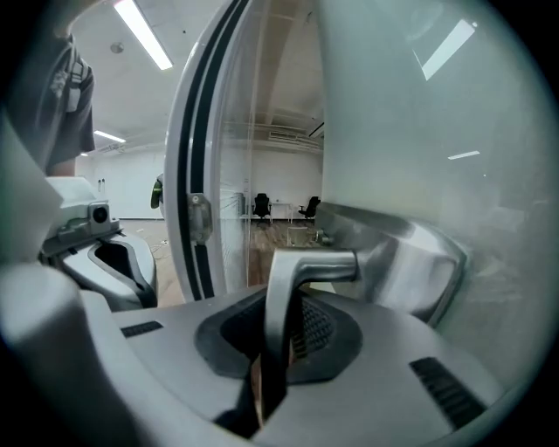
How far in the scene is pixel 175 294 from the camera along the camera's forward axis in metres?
1.179

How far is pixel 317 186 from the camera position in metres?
5.362

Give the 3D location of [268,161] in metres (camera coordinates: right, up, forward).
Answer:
(-0.447, 2.227, 4.748)

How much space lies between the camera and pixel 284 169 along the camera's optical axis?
4.947 meters

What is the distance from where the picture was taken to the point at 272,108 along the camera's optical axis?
3.021 meters

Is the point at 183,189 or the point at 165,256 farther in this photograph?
the point at 165,256

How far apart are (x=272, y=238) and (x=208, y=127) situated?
310.6 cm

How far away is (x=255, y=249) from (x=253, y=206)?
246.2 cm

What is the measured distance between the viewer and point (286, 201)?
518.1 cm

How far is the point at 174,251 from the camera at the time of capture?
0.167m

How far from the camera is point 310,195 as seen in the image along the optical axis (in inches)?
211.80

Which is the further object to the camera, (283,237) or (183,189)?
(283,237)

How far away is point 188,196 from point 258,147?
514.2 centimetres

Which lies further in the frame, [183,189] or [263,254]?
[263,254]

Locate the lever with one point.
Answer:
(288, 288)

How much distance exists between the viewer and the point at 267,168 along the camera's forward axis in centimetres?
478.9

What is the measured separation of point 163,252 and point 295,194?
4625 millimetres

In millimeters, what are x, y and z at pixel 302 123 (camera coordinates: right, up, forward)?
(721, 3141, 3669)
